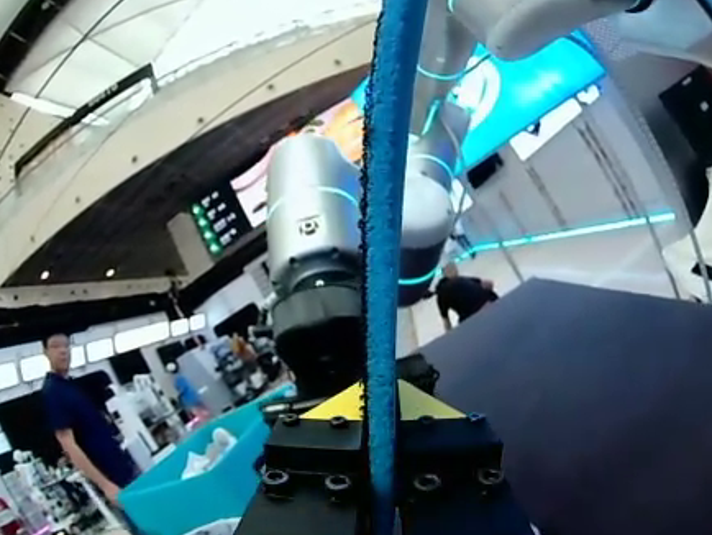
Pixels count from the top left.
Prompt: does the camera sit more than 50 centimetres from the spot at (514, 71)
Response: Yes.

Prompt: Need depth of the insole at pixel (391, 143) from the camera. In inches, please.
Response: 2.4

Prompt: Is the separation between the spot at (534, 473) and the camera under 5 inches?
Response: No.

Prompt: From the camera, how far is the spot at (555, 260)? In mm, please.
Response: 3550

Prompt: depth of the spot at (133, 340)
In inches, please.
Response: 216.2

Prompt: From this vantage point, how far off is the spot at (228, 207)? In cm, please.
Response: 670.1

